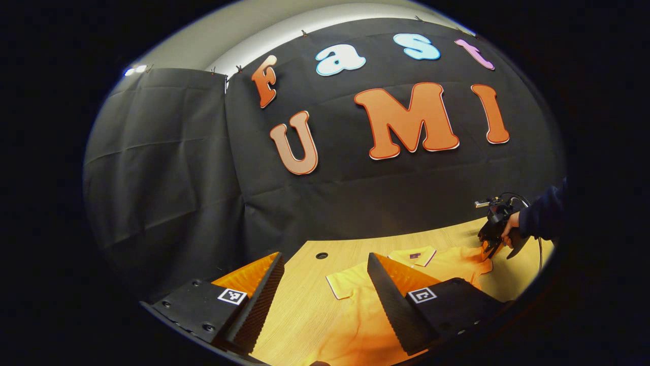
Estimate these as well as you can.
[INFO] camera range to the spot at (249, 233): 661 mm
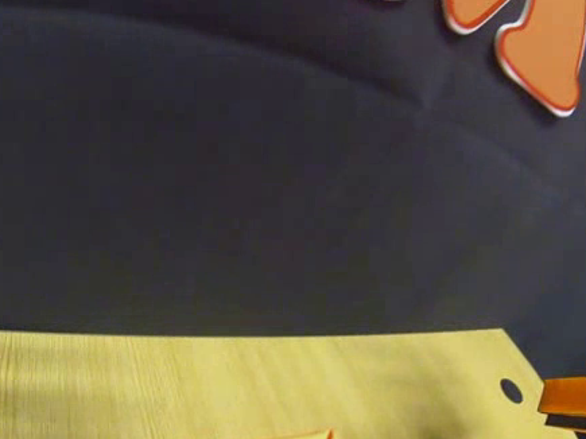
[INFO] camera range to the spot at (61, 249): 298 mm
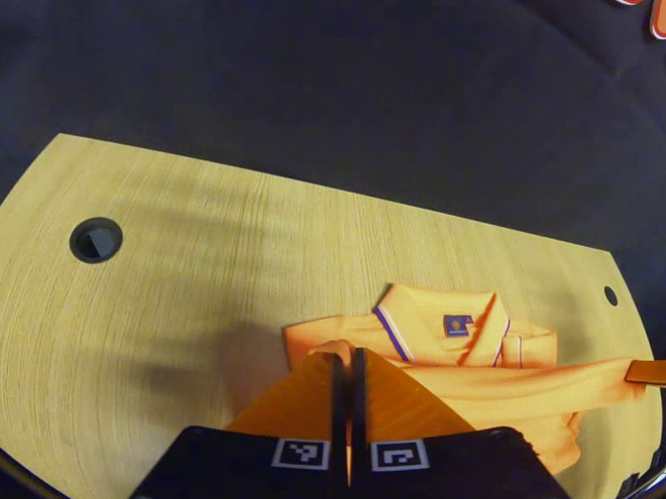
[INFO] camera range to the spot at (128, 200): 295 mm
